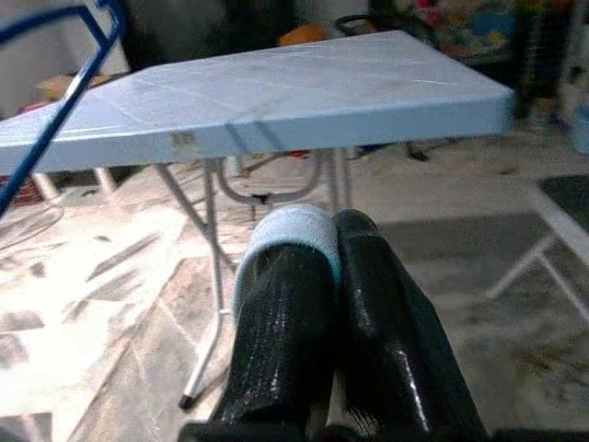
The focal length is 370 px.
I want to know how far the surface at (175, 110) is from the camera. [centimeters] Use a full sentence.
The estimated depth of the surface at (175, 110) from the camera is 51.9 centimeters.
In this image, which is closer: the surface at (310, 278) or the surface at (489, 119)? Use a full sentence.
In the comparison between the surface at (310, 278) and the surface at (489, 119), the closer to the camera is the surface at (310, 278).
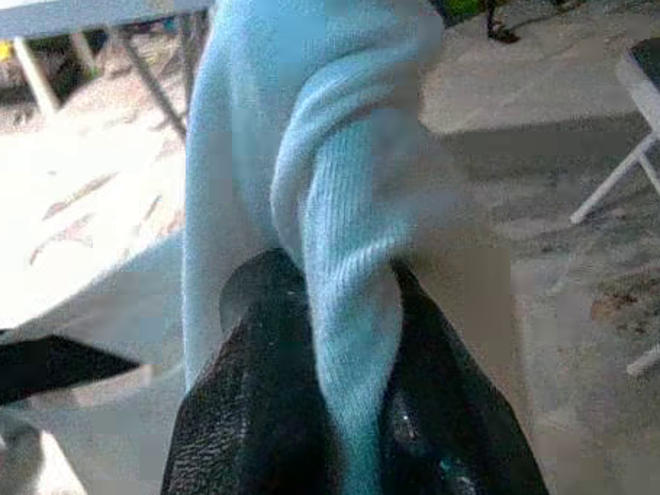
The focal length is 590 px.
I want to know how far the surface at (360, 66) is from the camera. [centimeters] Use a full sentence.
The estimated depth of the surface at (360, 66) from the camera is 7.5 centimeters.
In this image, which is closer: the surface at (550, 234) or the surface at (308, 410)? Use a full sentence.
In the comparison between the surface at (550, 234) and the surface at (308, 410), the closer to the camera is the surface at (308, 410).
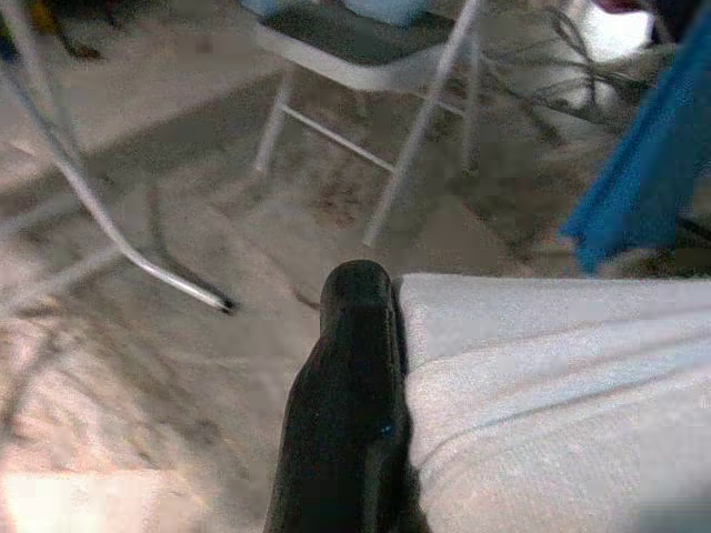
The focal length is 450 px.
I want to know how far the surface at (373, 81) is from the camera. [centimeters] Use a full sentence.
The estimated depth of the surface at (373, 81) from the camera is 82.1 centimeters.
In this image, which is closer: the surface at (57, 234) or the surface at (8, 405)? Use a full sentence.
In the comparison between the surface at (57, 234) and the surface at (8, 405), the closer to the camera is the surface at (8, 405).
